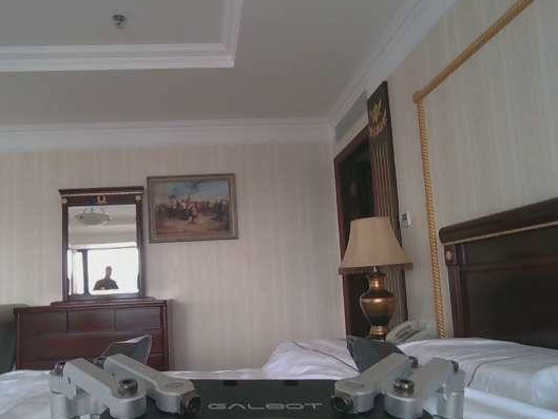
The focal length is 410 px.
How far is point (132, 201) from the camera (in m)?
3.71
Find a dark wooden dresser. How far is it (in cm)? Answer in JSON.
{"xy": [62, 330], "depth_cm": 312.5}
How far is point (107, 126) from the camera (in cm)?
376.9
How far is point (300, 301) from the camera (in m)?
3.75
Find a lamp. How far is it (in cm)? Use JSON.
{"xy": [374, 248], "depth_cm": 239.5}
